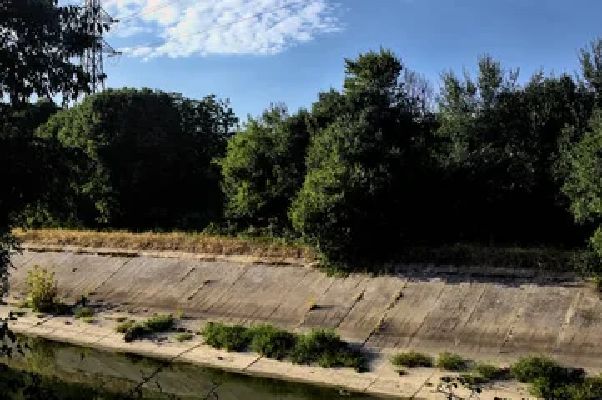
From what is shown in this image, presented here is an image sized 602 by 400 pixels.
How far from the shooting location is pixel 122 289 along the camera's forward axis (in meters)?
19.0

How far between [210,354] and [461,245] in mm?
6746

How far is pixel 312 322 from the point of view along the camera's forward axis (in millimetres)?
14938

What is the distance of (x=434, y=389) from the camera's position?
11.5 metres

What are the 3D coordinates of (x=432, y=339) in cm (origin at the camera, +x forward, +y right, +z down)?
(1339, 281, 298)

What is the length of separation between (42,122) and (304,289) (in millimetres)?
19588

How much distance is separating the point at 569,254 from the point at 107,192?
683 inches

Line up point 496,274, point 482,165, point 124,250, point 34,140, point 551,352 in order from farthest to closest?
point 124,250
point 482,165
point 496,274
point 551,352
point 34,140

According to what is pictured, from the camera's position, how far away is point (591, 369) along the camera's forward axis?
37.8 feet

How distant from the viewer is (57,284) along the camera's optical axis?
20420 millimetres

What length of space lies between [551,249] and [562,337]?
2982 mm

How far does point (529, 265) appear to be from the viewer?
14.5 m

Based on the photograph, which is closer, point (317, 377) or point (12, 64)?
point (12, 64)

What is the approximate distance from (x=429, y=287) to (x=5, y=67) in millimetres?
11062

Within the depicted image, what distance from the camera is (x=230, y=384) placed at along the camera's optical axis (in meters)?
12.8

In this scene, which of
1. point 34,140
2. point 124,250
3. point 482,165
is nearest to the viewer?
point 34,140

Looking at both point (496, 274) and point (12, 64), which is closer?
point (12, 64)

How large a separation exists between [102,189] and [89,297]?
22.1ft

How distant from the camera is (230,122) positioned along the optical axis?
88.8ft

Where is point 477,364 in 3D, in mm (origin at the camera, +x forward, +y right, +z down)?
(12163, 3415, 3186)

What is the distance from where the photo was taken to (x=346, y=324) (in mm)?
14550

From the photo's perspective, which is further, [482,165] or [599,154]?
[482,165]

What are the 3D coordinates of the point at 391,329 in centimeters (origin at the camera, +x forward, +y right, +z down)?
(1395, 200, 289)
